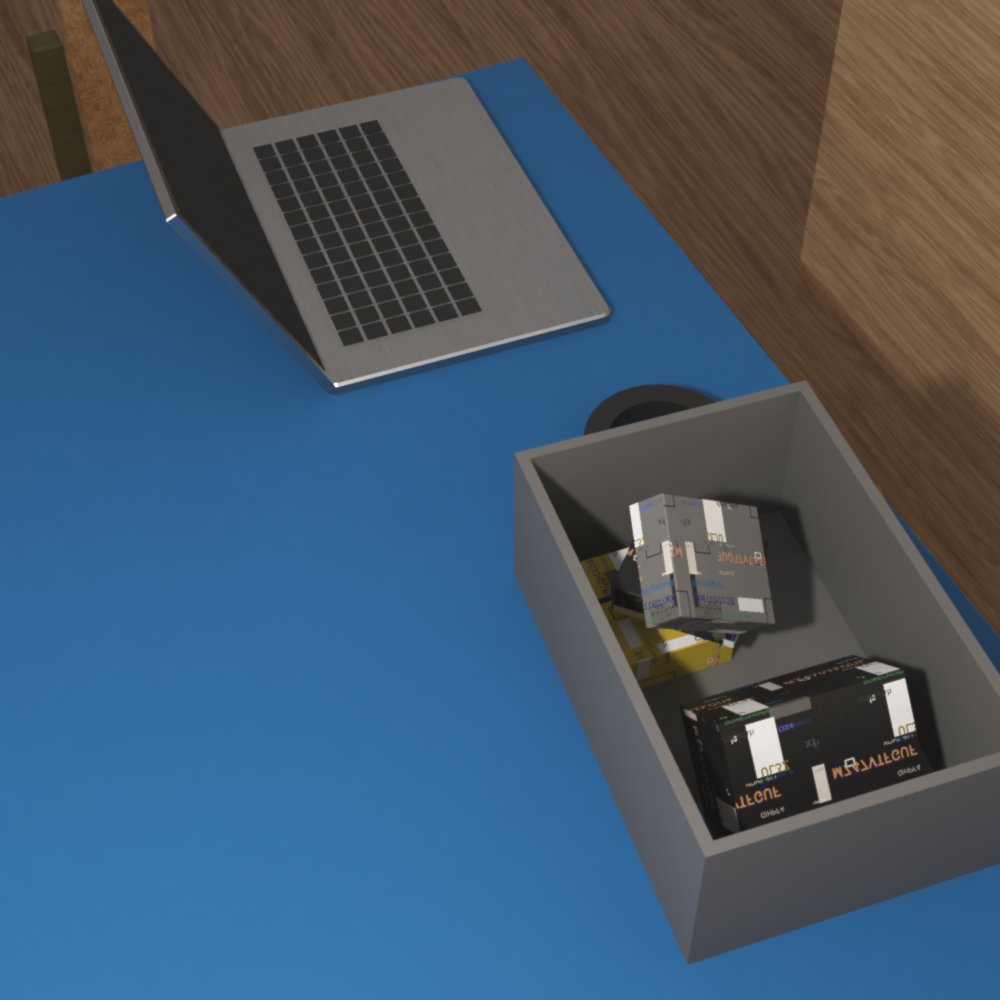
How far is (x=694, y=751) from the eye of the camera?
999 millimetres

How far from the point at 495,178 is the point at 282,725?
1.818 feet

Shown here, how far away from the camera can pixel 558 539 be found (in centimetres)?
100.5

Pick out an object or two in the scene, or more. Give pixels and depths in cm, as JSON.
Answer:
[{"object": "laptop", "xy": [358, 221], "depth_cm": 137.3}]

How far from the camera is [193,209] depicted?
1.144 m

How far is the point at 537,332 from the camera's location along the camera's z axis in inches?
50.59

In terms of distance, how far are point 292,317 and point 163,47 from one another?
1.989 metres

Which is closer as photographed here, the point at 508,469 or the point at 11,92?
the point at 508,469

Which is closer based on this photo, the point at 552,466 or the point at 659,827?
the point at 659,827

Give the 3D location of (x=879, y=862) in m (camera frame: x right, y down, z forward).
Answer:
(0.211, 0.201, 0.937)

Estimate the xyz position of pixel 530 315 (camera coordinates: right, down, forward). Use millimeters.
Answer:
(23, -142, 1297)

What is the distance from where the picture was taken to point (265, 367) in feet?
4.190

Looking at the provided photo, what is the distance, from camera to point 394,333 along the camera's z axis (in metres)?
1.284

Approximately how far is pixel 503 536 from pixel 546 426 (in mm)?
110

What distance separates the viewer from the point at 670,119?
9.533 feet

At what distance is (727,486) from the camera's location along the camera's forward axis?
113.6 centimetres

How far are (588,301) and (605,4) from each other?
6.551ft
